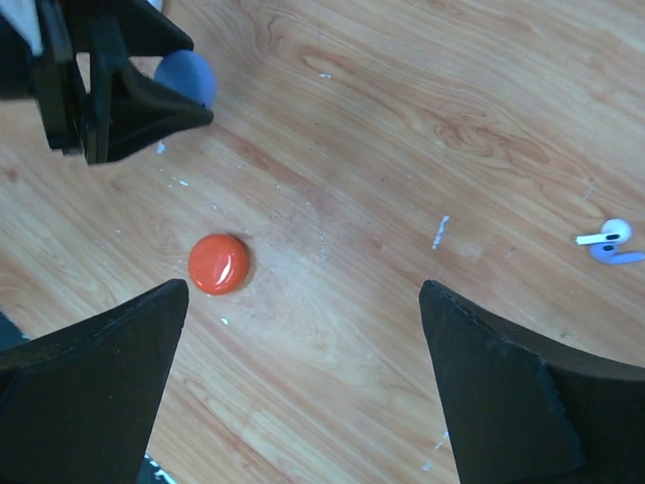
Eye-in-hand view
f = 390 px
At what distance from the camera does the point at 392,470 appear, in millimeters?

287 millimeters

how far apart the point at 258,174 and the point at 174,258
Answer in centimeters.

10.4 centimeters

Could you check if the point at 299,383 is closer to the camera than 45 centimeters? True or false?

true

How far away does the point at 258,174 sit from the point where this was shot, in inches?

12.9 inches

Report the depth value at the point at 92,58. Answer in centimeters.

16.6 centimeters

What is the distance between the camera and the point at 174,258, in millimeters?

341 millimeters

